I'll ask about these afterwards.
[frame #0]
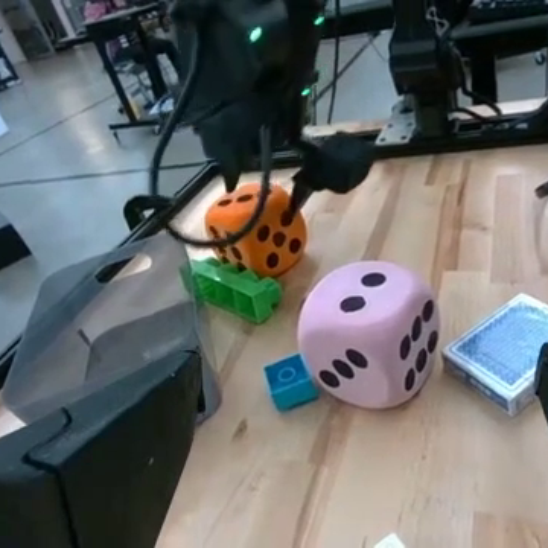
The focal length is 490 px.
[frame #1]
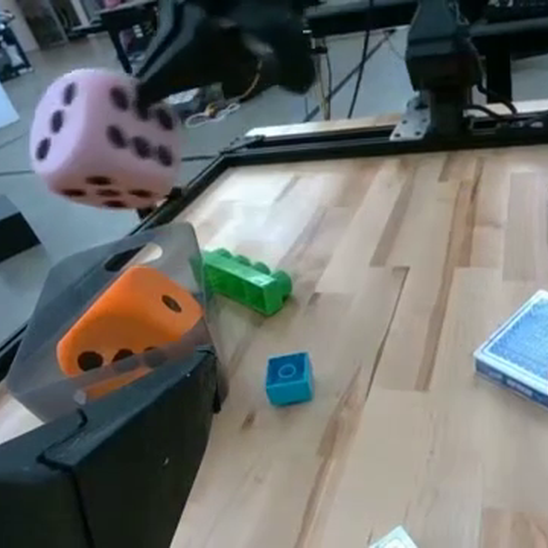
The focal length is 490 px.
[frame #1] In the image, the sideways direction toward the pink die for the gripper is left.
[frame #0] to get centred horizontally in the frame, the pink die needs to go left.
